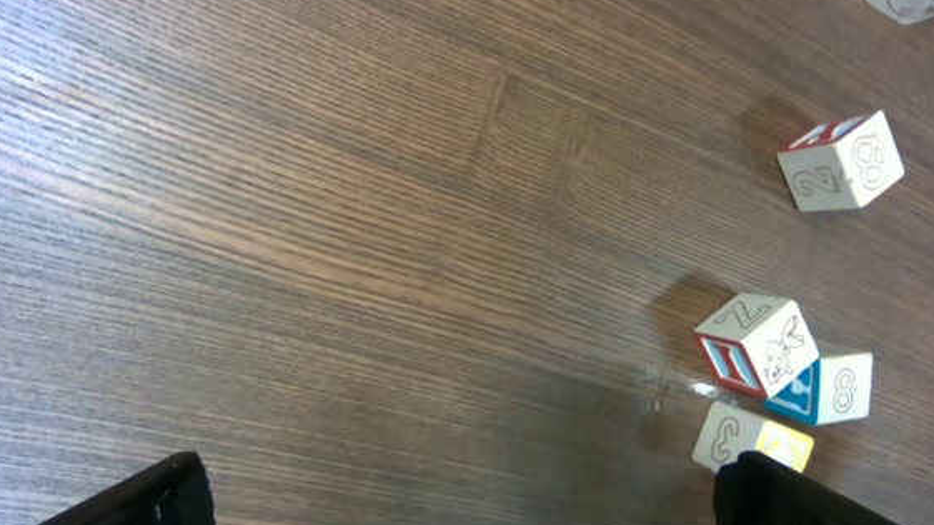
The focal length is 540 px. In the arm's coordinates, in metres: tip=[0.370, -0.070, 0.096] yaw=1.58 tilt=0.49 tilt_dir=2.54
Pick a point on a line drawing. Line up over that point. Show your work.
Line drawing: pixel (728, 430)
Where the gripper would land: (385, 363)
Gap right in the picture ≈ 0.144 m
Gap up in the picture ≈ -0.033 m
Picture right, in the arm's axes = (cos(yaw), sin(yaw)) = (cos(1.58), sin(1.58)) = (-0.009, 1.000)
Picture up, in the arm's axes = (-sin(yaw), cos(yaw)) = (-1.000, -0.009)
Move = gap right × picture right + gap up × picture up = 0.144 × (-0.009, 1.000) + (-0.033) × (-1.000, -0.009) = (0.032, 0.144) m
New position = tip + move = (0.370, -0.070) + (0.032, 0.144) = (0.402, 0.074) m
Length of the move = √(0.032² + 0.144²) = 0.148 m
Already lined up (within 0.02 m)? 0.148 ≥ 0.02, so no
